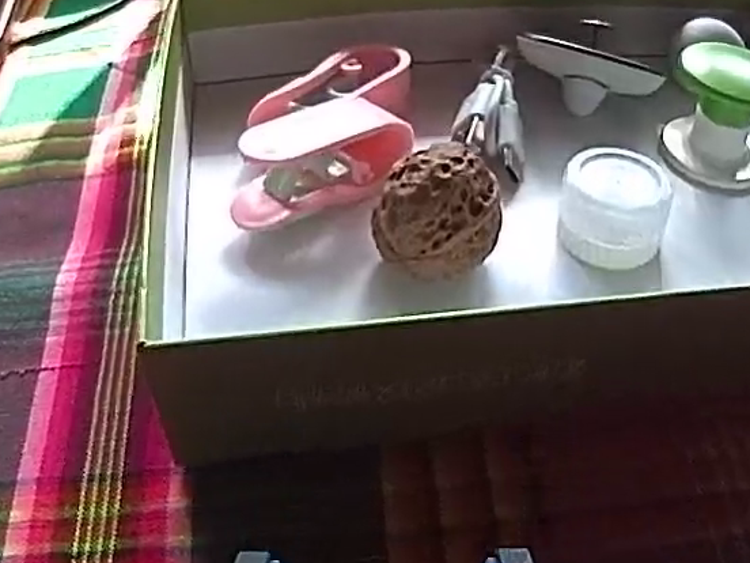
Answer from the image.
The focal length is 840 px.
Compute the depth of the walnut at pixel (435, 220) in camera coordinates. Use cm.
17.7 centimetres
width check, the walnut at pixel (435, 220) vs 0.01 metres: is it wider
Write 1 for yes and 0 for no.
1
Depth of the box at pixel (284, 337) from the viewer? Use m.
0.138 metres
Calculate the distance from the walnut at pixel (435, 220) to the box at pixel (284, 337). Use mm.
55 millimetres
